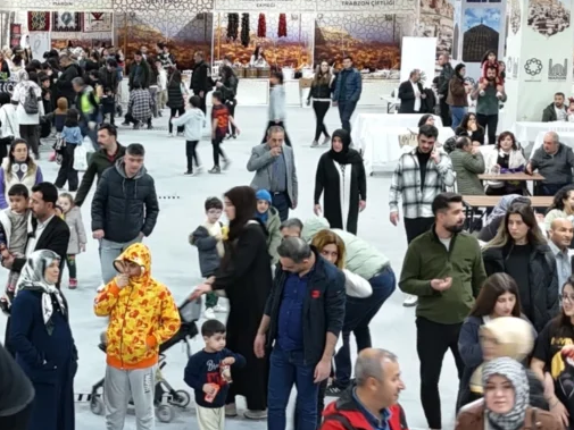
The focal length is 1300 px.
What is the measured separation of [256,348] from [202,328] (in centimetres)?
31

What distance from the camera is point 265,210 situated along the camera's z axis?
9.26 meters

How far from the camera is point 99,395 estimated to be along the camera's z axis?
8028 millimetres

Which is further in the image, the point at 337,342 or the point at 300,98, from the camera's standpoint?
the point at 300,98

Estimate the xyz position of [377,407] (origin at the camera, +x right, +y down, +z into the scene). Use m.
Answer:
(0.31, 0.66, 4.41)

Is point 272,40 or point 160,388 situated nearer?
point 160,388

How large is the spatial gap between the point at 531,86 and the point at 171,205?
21.9 ft

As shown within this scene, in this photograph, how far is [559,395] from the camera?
18.9 feet

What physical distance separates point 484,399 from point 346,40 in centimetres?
3130

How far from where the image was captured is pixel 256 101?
3249cm

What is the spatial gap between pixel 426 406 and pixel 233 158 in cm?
1351

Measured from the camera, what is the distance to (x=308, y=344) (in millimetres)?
6638

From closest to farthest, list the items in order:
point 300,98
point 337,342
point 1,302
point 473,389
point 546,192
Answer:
1. point 473,389
2. point 337,342
3. point 1,302
4. point 546,192
5. point 300,98

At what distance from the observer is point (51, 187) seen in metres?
8.11

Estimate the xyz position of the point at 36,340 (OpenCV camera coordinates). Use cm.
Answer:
(-126, 64, 651)

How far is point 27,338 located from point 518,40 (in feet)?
47.7

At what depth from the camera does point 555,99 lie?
1933 centimetres

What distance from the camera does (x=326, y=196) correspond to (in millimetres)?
11774

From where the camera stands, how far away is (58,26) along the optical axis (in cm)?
3546

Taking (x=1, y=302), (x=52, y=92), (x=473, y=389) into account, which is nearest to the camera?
(x=473, y=389)

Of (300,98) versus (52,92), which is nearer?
(52,92)

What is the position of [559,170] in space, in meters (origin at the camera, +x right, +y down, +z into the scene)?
(2.71, -0.44, 12.97)

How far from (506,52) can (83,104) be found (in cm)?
688
